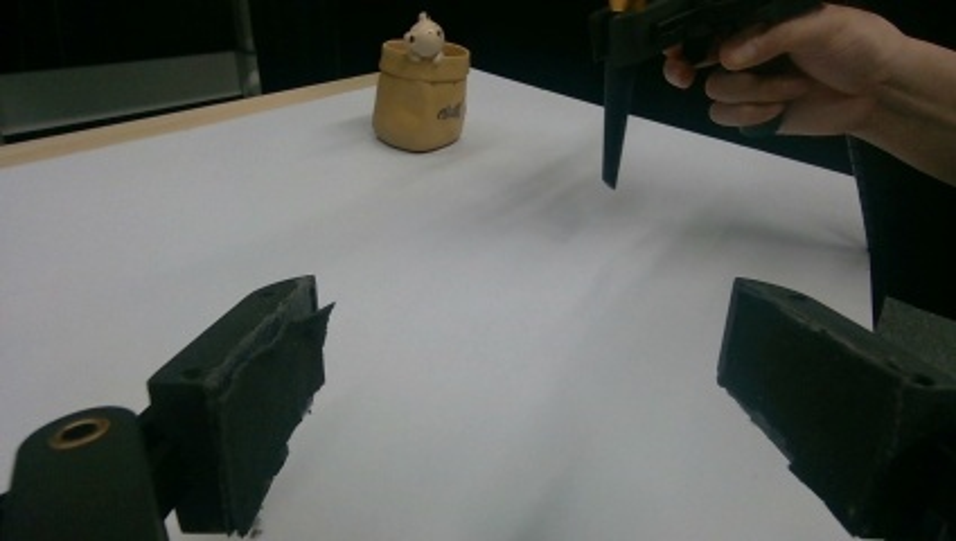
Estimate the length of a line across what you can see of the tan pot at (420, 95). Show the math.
Real size ~ 7.1 cm
Edges: (379, 77), (464, 88)
Size in the image = sqrt((464 - 379)**2 + (88 - 77)**2) = 86 px
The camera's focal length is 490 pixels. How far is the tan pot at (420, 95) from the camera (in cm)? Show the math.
Distance from the camera = focal length * real size / size in the image = 490 * 7.1 / 86 = 40.5 cm
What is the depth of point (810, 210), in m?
0.42
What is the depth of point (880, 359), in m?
0.07
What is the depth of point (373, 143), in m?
0.42
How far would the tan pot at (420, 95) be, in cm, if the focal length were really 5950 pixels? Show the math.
Distance from the camera = focal length * real size / size in the image = 5950 * 7.1 / 86 = 491.2 cm
